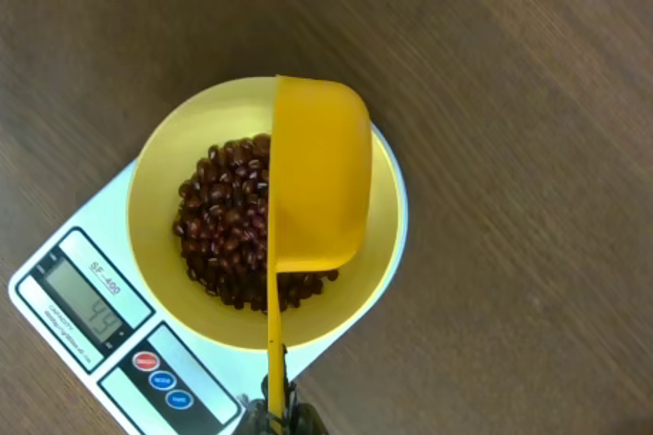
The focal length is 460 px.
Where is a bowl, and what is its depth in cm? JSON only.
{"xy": [227, 113], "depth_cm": 22.1}
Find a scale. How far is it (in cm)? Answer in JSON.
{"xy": [167, 380], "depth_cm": 26.2}
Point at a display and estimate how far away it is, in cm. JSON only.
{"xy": [94, 314], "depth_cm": 26.5}
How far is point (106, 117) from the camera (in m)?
0.29
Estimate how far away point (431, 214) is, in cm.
28.6
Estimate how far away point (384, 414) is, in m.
0.28
